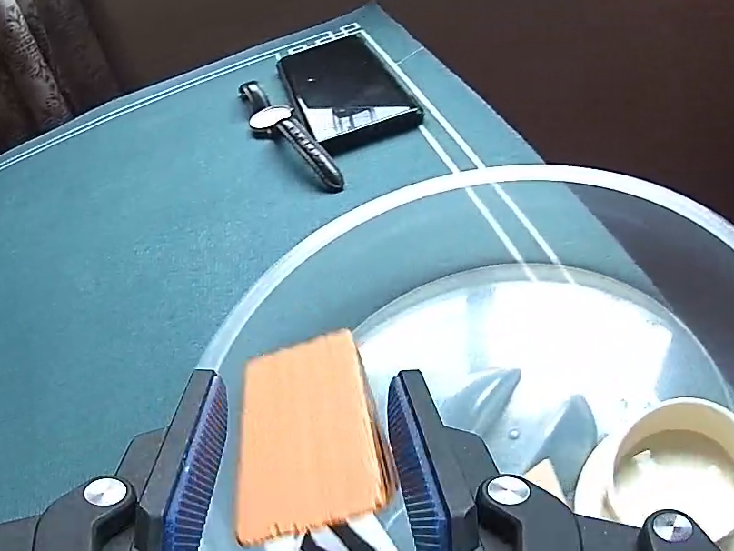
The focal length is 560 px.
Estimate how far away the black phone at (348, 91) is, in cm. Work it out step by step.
Actual size ≈ 7.6 cm
Opposite edges: (294, 109), (395, 77)
Apparent size = √((395 − 294)² + (109 − 77)²) = 106 px
Depth = focal length × actual size ÷ apparent size = 560 × 7.6 ÷ 106 = 40.2 cm
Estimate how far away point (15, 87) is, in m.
0.871
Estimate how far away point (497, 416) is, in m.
0.188
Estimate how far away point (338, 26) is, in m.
0.513
